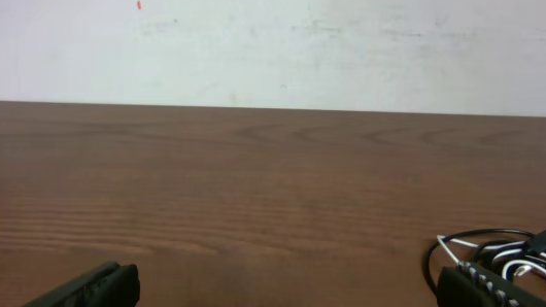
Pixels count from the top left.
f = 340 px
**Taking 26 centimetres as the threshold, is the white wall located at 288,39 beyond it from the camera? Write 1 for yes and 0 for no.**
1

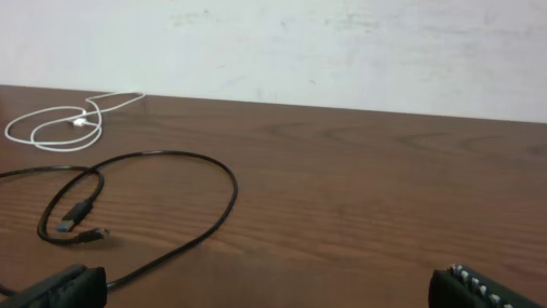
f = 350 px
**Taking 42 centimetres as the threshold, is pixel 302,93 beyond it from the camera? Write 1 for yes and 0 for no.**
1

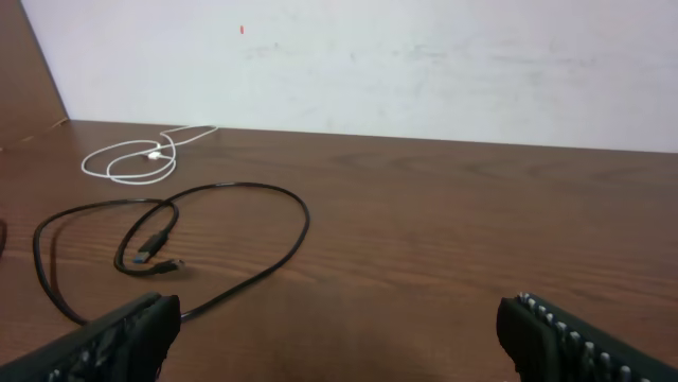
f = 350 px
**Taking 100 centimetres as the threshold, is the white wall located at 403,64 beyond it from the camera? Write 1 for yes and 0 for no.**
0

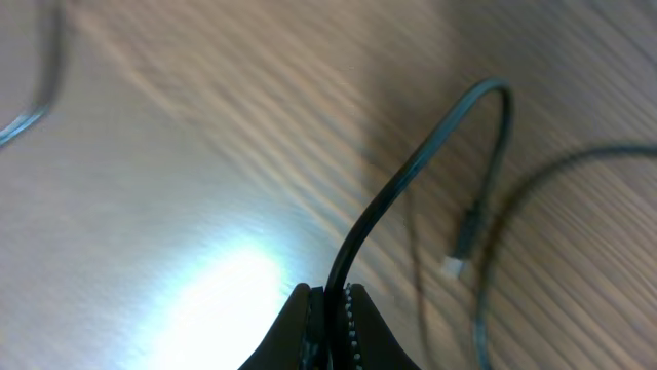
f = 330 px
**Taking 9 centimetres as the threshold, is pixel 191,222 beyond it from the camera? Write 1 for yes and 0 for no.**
1

